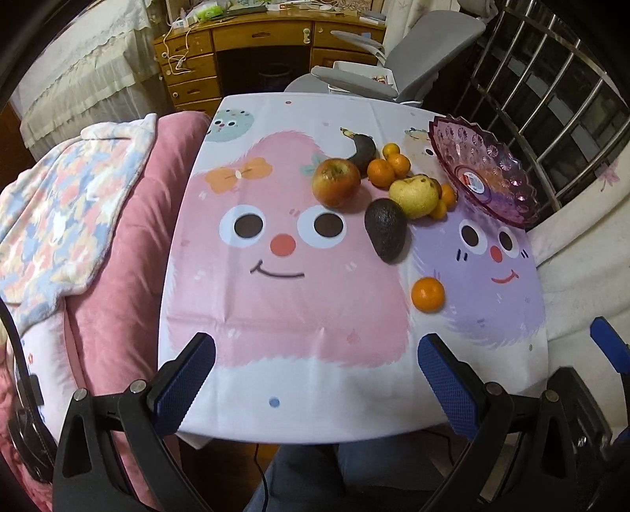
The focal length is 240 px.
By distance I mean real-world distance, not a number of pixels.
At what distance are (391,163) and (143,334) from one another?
1.972ft

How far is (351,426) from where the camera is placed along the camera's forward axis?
24.8 centimetres

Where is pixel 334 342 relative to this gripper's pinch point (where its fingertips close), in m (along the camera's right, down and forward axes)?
(0.025, 0.056, 0.152)

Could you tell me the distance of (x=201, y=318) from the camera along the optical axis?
281mm

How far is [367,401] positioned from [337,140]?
0.42 metres

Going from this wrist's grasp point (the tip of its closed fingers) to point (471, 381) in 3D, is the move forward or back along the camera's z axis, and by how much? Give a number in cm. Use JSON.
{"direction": "back", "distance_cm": 6.2}

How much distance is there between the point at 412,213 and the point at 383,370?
21.4cm

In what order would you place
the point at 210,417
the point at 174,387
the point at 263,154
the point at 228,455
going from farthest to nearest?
1. the point at 228,455
2. the point at 263,154
3. the point at 210,417
4. the point at 174,387

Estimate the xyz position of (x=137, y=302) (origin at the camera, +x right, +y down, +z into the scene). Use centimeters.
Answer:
(-38.9, 7.7, 42.9)

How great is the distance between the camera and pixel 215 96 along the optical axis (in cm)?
105.3

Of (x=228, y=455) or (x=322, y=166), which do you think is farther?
(x=228, y=455)

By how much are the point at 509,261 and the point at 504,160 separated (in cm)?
24.1

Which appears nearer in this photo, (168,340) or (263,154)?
(168,340)

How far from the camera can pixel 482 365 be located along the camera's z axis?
0.28 meters

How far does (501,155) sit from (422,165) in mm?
223

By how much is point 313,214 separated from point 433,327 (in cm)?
23.1

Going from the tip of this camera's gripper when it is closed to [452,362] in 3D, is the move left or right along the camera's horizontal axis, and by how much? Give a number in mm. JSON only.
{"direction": "right", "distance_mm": 56}

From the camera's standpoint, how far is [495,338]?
0.959 ft

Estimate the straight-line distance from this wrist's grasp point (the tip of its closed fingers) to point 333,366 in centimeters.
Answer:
16.7

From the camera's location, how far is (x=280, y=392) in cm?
25.8

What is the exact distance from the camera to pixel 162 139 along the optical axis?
54.0 cm

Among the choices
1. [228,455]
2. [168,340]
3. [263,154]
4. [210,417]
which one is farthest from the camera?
[228,455]

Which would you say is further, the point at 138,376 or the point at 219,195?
the point at 138,376

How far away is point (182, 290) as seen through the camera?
11.45 inches

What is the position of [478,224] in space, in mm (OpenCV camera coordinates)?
(297, -77, 361)

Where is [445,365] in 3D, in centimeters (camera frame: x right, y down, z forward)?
(5.3, 3.9, 8.1)

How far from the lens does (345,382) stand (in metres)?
0.27
